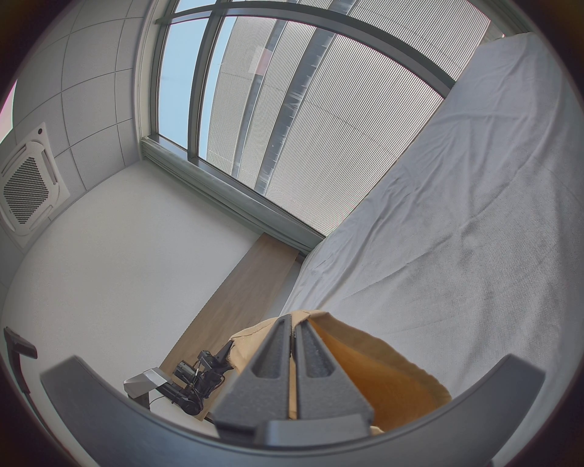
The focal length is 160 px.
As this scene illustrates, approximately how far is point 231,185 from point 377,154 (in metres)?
1.193

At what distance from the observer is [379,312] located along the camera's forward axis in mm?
295

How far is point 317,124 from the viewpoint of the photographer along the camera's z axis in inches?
34.35

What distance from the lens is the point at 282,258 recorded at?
1.395m

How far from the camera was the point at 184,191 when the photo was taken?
1513 millimetres

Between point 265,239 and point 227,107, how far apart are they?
3.916ft

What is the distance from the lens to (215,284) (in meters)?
1.103

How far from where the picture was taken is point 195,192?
1551 mm

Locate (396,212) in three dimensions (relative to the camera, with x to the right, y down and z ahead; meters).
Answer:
(0.350, -0.074, 0.469)

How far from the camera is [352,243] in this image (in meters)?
0.695

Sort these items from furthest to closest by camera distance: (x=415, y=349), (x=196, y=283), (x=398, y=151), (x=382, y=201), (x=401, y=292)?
(x=196, y=283)
(x=398, y=151)
(x=382, y=201)
(x=401, y=292)
(x=415, y=349)

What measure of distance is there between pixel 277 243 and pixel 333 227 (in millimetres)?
535

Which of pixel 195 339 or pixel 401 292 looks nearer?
pixel 401 292

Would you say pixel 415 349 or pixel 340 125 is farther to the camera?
pixel 340 125

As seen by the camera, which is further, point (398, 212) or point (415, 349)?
point (398, 212)

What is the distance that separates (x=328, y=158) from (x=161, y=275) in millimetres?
1482

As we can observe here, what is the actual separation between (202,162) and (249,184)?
644mm

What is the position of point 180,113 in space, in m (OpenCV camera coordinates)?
(-1.189, -1.295, 1.201)

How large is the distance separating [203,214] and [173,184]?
0.615 metres

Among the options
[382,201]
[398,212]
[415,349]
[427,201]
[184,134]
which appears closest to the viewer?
[415,349]

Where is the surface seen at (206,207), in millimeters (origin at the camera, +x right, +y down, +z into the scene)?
(-884, -280, 1496)

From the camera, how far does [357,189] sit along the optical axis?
1025 millimetres

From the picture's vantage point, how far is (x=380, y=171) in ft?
2.902
